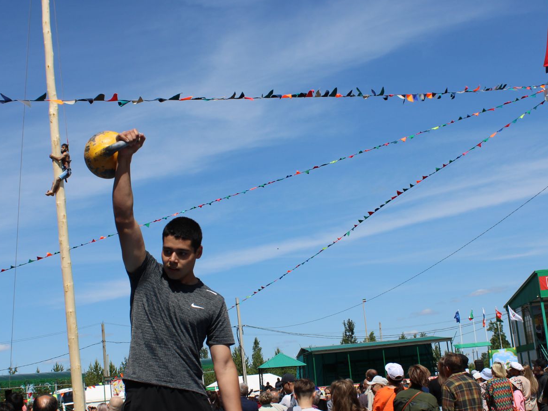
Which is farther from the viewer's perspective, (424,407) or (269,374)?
(269,374)

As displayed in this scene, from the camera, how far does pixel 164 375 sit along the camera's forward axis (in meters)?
3.40

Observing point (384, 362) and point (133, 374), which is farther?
point (384, 362)

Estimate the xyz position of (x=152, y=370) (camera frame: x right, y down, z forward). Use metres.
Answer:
(-0.58, 0.78, 3.41)

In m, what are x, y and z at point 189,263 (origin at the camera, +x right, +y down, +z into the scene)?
(-0.43, 0.30, 3.66)

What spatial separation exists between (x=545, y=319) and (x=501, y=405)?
73.6 feet

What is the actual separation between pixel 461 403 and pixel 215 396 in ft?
17.5

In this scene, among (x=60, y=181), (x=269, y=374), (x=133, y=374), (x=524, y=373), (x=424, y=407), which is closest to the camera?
(x=133, y=374)

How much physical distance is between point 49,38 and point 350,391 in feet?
27.4

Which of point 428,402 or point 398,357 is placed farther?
point 398,357

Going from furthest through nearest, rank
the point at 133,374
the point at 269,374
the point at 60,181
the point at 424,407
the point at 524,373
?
the point at 269,374 > the point at 524,373 > the point at 60,181 > the point at 424,407 > the point at 133,374

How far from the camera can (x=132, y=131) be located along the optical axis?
347 cm

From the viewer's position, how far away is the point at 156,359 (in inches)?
135

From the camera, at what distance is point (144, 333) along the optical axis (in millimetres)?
3512

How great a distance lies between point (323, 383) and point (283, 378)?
28783 mm

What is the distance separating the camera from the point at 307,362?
43927 mm

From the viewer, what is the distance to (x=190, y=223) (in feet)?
12.1

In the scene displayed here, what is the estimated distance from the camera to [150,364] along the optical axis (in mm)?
3428

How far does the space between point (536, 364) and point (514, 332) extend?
29.8 meters

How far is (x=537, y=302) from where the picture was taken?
38.2 metres

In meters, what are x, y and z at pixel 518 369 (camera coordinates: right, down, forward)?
(4.80, 3.23, 14.41)

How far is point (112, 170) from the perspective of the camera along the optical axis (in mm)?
3611

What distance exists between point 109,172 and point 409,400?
611 centimetres
